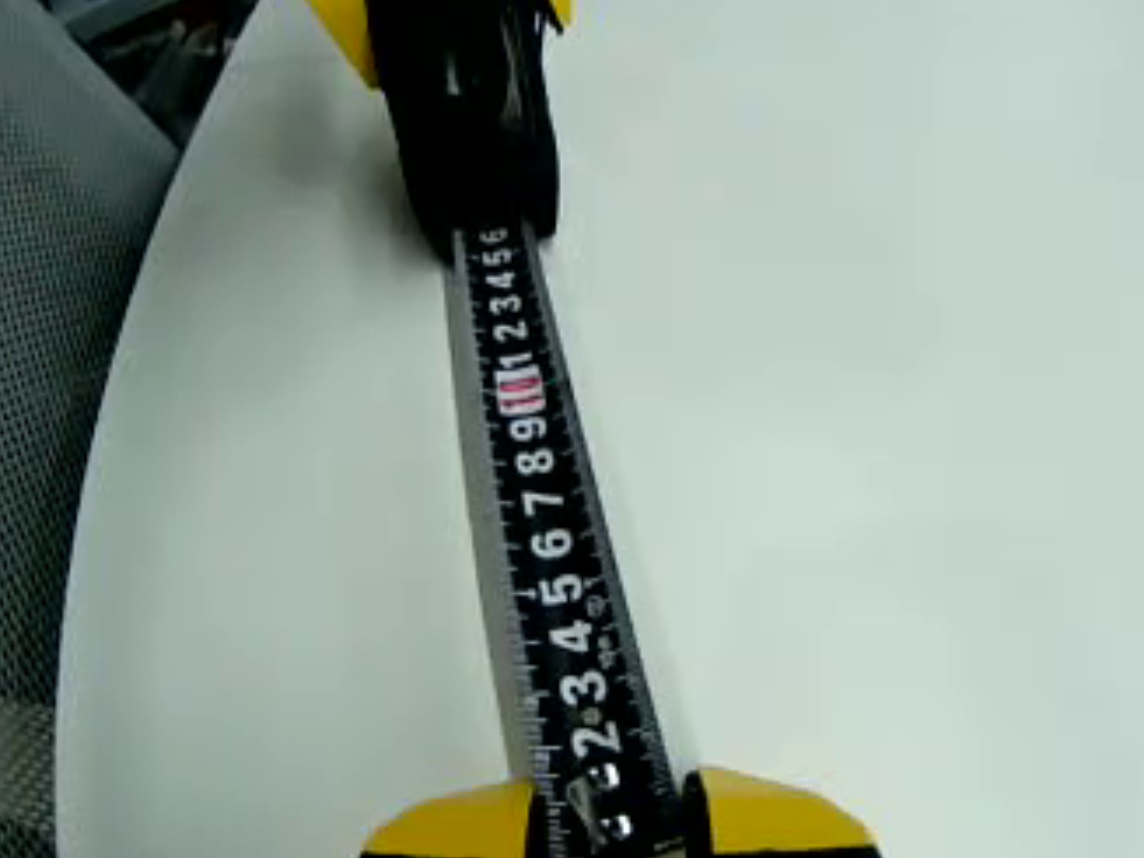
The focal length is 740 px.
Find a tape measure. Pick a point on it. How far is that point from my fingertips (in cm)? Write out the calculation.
Where the fingertips would meet: pixel (644, 771), depth ≈ 12.5 cm
Tape measure: pixel (585, 712), depth ≈ 12.0 cm
Ahead = object depth − fingertip depth = 12.0 − 12.5 = -0.5 cm
Right of the fingertips ≈ -1.0 cm
Down from the fingertips ≈ -1.4 cm
Straight-line distance = √(ahead² + right² + down²) = √((-0.5)² + (-1.0)² + (-1.4)²) = 1.8 cm
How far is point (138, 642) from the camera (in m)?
0.143
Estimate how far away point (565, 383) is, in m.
0.167
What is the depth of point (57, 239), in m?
0.218
